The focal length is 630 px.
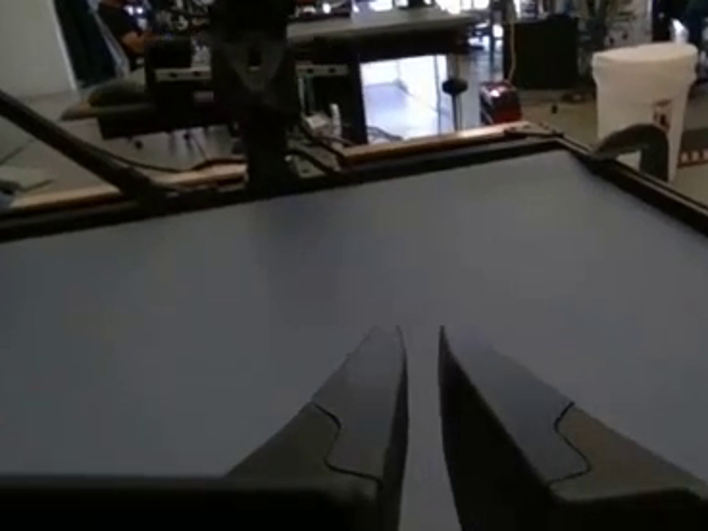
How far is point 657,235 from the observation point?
54.0 cm

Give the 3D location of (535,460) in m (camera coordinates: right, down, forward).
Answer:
(0.018, 0.020, 0.063)

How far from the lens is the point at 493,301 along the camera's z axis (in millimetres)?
472

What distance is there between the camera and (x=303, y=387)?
0.402 meters

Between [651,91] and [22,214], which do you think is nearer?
[22,214]

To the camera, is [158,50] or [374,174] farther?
[374,174]

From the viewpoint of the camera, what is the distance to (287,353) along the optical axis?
439 mm

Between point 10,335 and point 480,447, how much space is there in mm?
522

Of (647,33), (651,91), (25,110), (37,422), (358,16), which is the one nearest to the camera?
(37,422)

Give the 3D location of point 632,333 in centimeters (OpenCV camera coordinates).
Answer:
(18.5, 4.5, 41.3)

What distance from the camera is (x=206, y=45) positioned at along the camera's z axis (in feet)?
1.855

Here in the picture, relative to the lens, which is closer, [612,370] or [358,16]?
[612,370]

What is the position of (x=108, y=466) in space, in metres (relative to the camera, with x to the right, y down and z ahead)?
(-0.137, 0.112, 0.354)

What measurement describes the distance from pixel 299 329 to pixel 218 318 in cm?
7.3

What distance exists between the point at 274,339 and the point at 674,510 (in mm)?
426

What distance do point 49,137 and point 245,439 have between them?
0.496 m

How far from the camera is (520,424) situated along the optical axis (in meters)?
0.070

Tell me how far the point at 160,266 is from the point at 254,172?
0.194 meters

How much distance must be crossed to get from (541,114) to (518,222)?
3777 millimetres

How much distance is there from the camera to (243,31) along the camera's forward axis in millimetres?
560

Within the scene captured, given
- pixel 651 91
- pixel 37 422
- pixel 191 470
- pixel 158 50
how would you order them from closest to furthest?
1. pixel 191 470
2. pixel 37 422
3. pixel 158 50
4. pixel 651 91

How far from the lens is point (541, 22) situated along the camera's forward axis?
177.54 inches

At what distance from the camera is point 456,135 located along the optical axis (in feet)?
2.879
